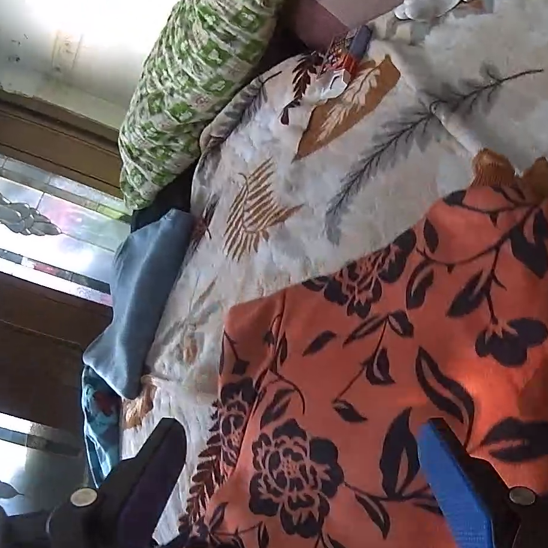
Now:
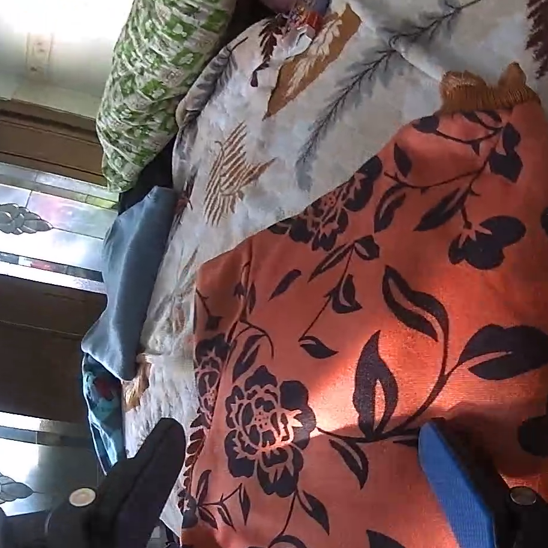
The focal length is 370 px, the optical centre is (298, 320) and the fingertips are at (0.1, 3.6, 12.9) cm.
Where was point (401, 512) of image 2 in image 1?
out of view
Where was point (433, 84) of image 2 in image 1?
[468, 158]
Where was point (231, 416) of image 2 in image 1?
[258, 460]
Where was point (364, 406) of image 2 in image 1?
[389, 469]
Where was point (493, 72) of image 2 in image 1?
[526, 155]
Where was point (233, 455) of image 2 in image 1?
[257, 495]
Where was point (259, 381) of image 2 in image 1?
[288, 432]
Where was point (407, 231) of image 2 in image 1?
[438, 315]
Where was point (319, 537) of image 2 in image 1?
out of view
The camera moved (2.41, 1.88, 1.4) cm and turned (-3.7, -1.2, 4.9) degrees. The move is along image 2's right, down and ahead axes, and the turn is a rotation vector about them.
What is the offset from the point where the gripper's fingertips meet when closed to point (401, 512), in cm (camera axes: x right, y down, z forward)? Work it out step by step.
Same point in image 1: out of view, so can't triangulate
Depth: about 11.2 cm
Right of the camera: about 3.6 cm
Down from the camera: about 6.7 cm
From the fingertips = (right, down, depth) - fingertips = (3.6, 6.7, 11.2) - (0.1, 3.6, 12.9) = (3.5, 3.1, -1.7) cm
Would closing now pinch that exact spot? no
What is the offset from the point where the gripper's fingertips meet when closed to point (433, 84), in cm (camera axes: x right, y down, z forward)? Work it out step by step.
Same point in image 1: (468, 158)
Lens distortion: significant, but it mostly cancels in the depth
Without the rotation = (468, 158) rotated by (3.7, 1.2, -4.9) degrees = (467, 112)
Disparity in x = 467 - 433 = 34 px
Pixels from centre = 467 - 298 = 169 px
Depth = (focal length * move right - pixels from centre * move ahead) / disparity = (370 * 2.41 - 169 * 1.4) / 34 = (891.7 - 236.6) / 34 = 655.1 / 34 = 19.3 cm
Right of the camera: about 8.8 cm
Down from the camera: about -15.3 cm
From the fingertips = (right, down, depth) - fingertips = (8.8, -15.3, 19.3) - (0.1, 3.6, 12.9) = (8.7, -18.9, 6.4) cm
Would closing now pinch that exact spot? no
